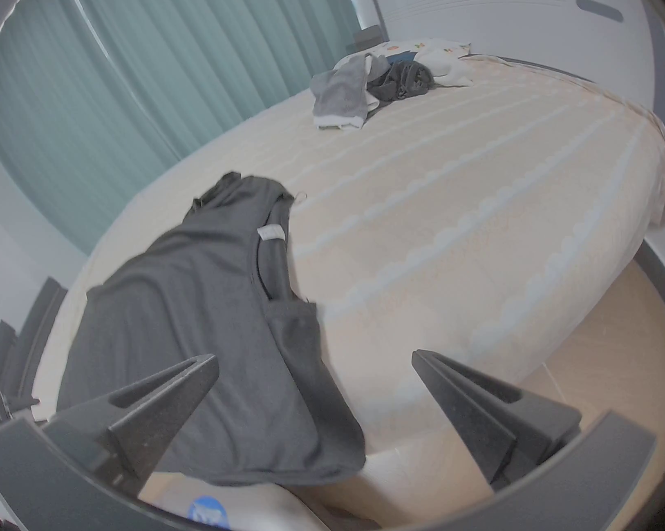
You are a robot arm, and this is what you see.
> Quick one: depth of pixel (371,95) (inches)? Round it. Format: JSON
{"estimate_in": 16}
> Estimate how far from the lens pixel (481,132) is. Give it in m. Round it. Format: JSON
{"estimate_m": 0.24}
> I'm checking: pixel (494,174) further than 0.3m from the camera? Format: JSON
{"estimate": false}
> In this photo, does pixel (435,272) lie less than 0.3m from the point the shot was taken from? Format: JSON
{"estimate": true}
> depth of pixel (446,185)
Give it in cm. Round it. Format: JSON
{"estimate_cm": 20}
